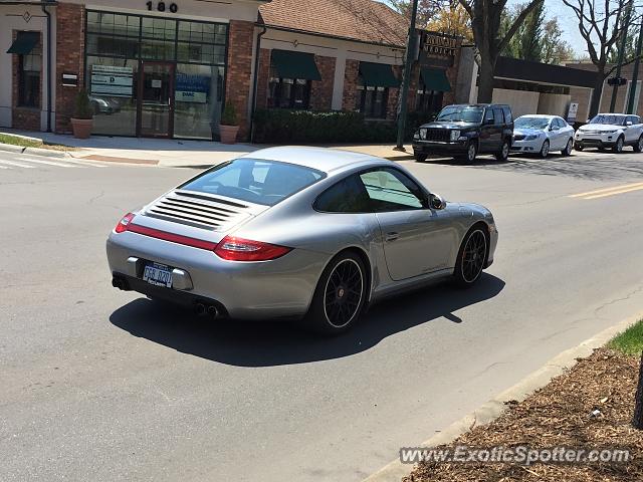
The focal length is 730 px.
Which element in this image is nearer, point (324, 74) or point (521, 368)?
point (521, 368)

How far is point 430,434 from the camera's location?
440 centimetres

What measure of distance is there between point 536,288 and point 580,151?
2930 centimetres

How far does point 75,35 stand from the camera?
22.4 meters

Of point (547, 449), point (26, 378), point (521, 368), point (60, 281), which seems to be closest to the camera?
point (547, 449)

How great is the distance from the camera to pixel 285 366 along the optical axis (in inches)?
208

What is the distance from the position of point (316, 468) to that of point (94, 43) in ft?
70.8

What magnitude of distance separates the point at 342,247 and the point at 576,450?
247 centimetres

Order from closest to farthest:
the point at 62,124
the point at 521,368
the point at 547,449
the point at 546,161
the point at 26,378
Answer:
the point at 547,449 → the point at 26,378 → the point at 521,368 → the point at 62,124 → the point at 546,161

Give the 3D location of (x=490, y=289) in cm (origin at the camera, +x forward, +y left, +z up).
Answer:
(797, -185, -53)

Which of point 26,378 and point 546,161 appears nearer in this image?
point 26,378

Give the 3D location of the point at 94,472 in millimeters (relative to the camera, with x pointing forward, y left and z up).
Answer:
(3660, 1140, -1165)

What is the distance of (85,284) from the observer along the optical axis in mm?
6961

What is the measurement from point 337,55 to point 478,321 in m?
23.3

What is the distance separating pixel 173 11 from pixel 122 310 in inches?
747

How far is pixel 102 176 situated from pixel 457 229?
10.2 metres

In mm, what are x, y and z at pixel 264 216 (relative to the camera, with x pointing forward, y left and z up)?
(5562, 434, 188)

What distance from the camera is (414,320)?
664cm

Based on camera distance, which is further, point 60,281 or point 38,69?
point 38,69

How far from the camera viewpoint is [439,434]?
4.07 metres

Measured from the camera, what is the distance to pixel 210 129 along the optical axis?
24969 mm

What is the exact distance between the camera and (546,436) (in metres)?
4.00

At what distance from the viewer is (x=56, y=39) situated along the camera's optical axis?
22.3 m
